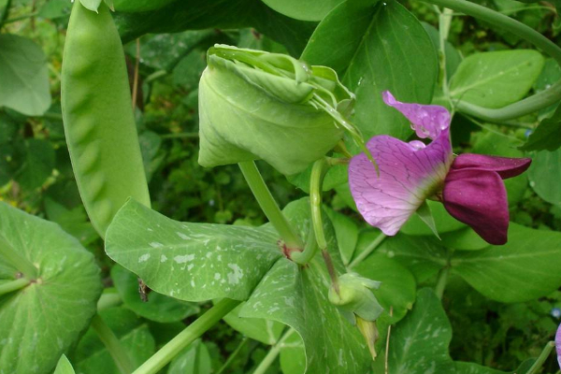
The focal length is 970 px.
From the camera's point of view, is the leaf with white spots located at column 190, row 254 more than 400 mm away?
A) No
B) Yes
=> A) No
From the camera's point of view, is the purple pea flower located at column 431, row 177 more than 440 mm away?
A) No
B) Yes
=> A) No
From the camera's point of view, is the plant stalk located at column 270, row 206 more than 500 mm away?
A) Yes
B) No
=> B) No
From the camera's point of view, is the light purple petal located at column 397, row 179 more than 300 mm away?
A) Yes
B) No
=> B) No
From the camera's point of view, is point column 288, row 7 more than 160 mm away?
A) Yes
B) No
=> A) Yes
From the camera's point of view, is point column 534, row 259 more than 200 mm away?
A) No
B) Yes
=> B) Yes
